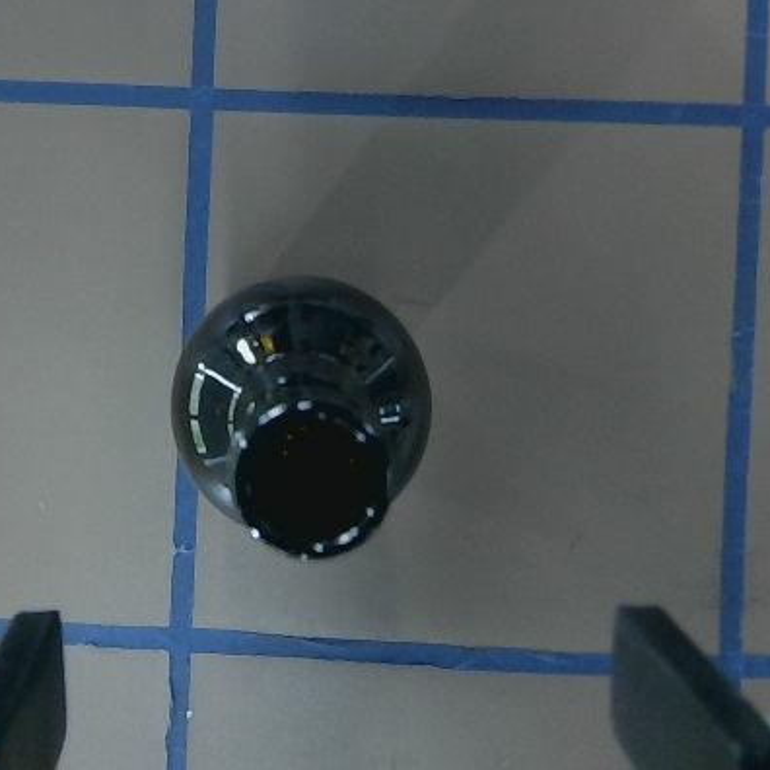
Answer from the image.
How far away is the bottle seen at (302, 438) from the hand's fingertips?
3.8 centimetres, roughly.
